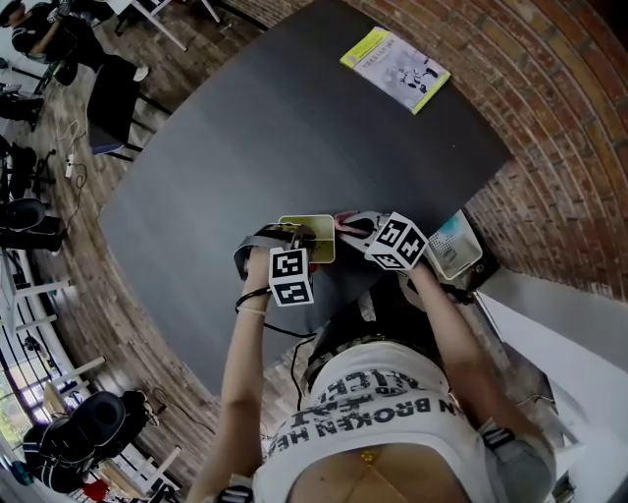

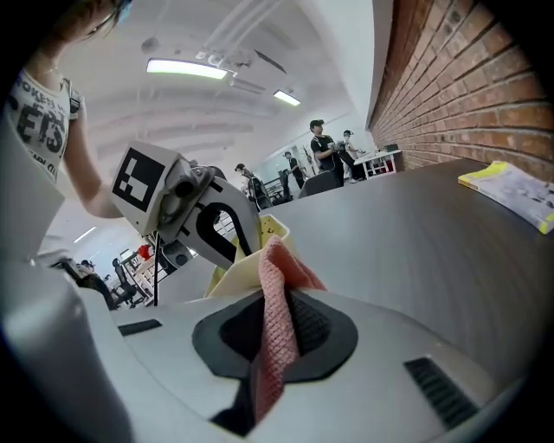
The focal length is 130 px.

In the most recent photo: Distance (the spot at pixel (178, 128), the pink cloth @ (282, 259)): 447.2 cm.
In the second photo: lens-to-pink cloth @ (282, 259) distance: 10.4 cm.
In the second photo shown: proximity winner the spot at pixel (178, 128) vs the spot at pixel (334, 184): The spot at pixel (334, 184).
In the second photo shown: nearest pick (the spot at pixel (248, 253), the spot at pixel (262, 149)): The spot at pixel (248, 253).
